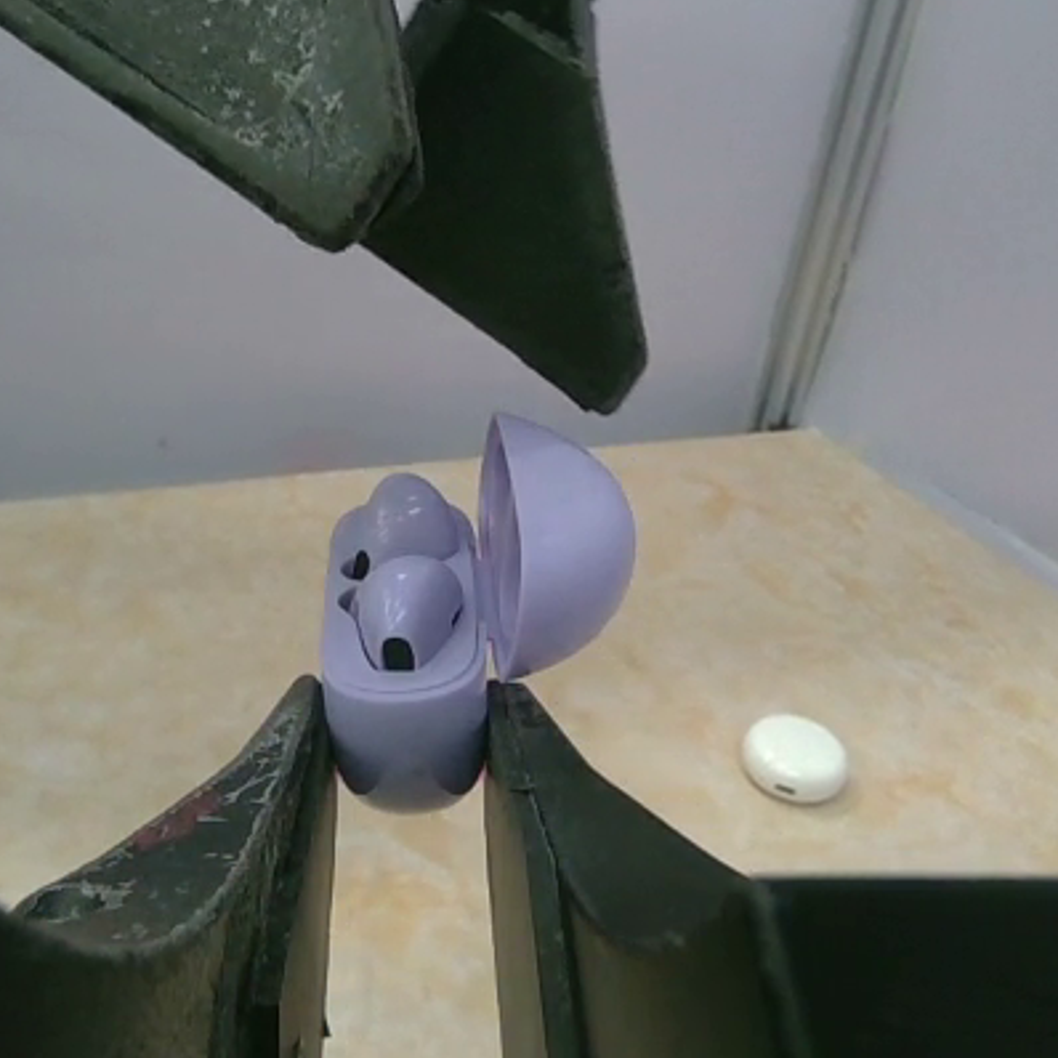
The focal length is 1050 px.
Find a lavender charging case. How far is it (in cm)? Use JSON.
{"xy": [543, 567], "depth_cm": 12.0}
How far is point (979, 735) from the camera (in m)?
0.540
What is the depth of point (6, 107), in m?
0.592
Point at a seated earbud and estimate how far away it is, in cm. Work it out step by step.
Pixel: (408, 607)
Endpoints: (360, 636), (460, 586)
Apparent size = √((460 − 360)² + (636 − 586)²) = 112 px
Physical size ≈ 1.4 cm
Depth = focal length × physical size / apparent size = 1050 × 1.4 / 112 = 13.1 cm
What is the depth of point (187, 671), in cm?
52.4
